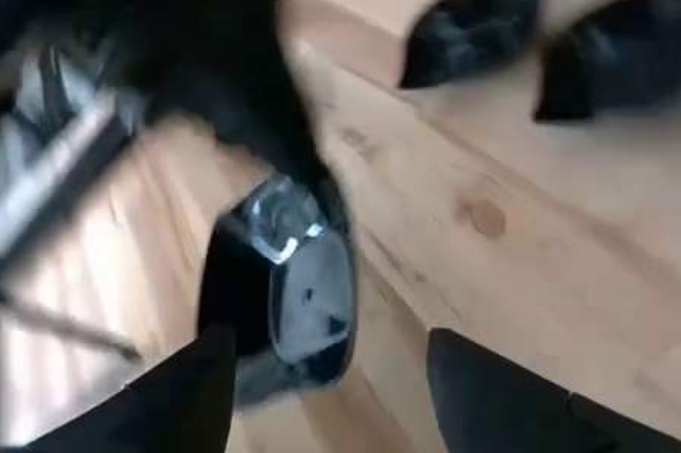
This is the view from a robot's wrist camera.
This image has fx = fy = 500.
> Gripper-frame vertical error to the glossy black leaf-shaped plate @ <472, 32>? [inches] Digits only. Count up as positive.
3.6
> Robot self-check: advance 20 inches in gripper direction; still short of the glossy black leaf-shaped plate @ <472, 32>?
no
> How big is the sideways gap from the hand to the glossy black leaf-shaped plate @ <472, 32>, and which way? [inches] Digits only. Positive means left.
-4.2
